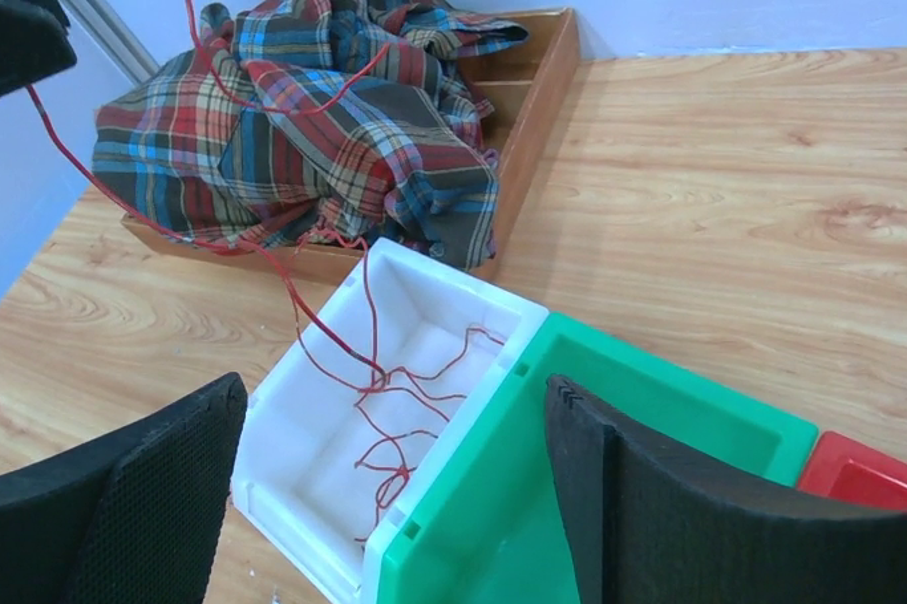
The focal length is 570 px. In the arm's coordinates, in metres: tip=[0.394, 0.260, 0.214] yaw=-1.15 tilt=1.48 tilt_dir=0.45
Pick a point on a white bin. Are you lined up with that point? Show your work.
White bin: pixel (446, 284)
Going straight down, the gripper lands at: (530, 553)
Offset right in the picture ~ -0.020 m
Offset up in the picture ~ 0.127 m
Picture right, in the arm's axes = (cos(yaw), sin(yaw)) = (cos(-1.15), sin(-1.15)) = (0.408, -0.913)
Picture up, in the arm's axes = (-sin(yaw), cos(yaw)) = (0.913, 0.408)
Move = offset right * picture right + offset up * picture up = -0.020 * (0.408, -0.913) + 0.127 * (0.913, 0.408) = (0.108, 0.070) m
New position = tip + move = (0.394, 0.260) + (0.108, 0.070) = (0.502, 0.330) m
Distance to move = sqrt(0.108**2 + 0.070**2) = 0.129 m
Lined up (within 0.02 m)? 0.129 >= 0.02, so no
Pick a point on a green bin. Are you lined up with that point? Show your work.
Green bin: pixel (672, 400)
Going straight down, the gripper lands at: (530, 553)
Offset right in the picture ~ 0.080 m
Offset up in the picture ~ 0.045 m
Picture right, in the arm's axes = (cos(yaw), sin(yaw)) = (cos(-1.15), sin(-1.15)) = (0.408, -0.913)
Picture up, in the arm's axes = (-sin(yaw), cos(yaw)) = (0.913, 0.408)
Move = offset right * picture right + offset up * picture up = 0.080 * (0.408, -0.913) + 0.045 * (0.913, 0.408) = (0.074, -0.055) m
New position = tip + move = (0.394, 0.260) + (0.074, -0.055) = (0.468, 0.205) m
Distance to move = sqrt(0.074**2 + (-0.055)**2) = 0.092 m
Lined up (within 0.02 m)? 0.092 >= 0.02, so no
